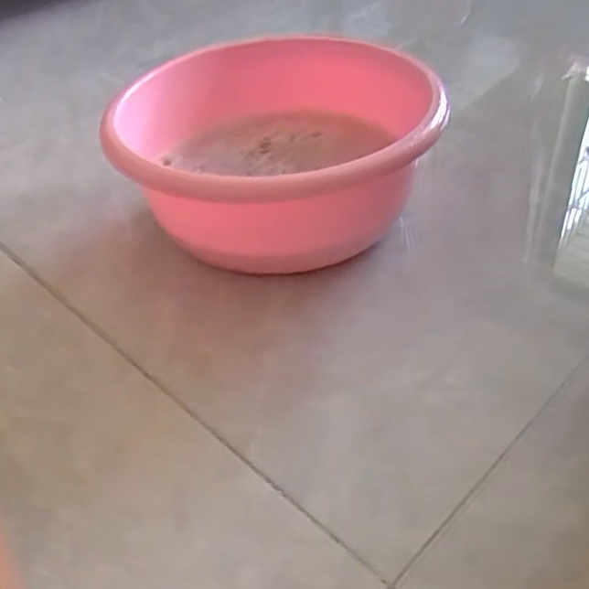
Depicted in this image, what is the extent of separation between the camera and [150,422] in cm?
51.1

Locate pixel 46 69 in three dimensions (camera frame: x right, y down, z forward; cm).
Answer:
(-46.4, -42.1, 117.4)

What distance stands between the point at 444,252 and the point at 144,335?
0.318m

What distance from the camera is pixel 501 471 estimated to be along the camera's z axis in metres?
0.454

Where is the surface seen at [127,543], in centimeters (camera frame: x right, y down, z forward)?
(-11.5, 17.2, 43.3)

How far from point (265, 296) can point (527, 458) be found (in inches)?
11.03

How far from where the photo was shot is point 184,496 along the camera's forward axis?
1.503ft

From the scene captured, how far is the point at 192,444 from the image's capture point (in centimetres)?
49.2

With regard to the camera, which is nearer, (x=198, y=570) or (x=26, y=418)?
(x=198, y=570)

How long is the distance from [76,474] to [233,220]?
0.780 feet

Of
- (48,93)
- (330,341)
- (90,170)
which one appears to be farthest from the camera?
(48,93)

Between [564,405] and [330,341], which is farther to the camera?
[330,341]

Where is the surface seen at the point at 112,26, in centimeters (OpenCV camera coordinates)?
(-37.3, -54.9, 128.6)

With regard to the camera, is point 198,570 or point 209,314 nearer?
point 198,570

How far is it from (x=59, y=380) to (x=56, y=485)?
0.118m

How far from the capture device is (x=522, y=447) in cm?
46.7

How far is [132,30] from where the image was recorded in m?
1.256

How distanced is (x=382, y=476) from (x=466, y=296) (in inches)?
8.64

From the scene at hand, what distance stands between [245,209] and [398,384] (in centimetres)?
19.2

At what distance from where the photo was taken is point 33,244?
28.28 inches

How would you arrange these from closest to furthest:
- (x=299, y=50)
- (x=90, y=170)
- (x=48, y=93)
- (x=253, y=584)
(x=253, y=584) → (x=299, y=50) → (x=90, y=170) → (x=48, y=93)

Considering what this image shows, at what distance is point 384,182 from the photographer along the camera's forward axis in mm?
524

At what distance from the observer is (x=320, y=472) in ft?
1.530
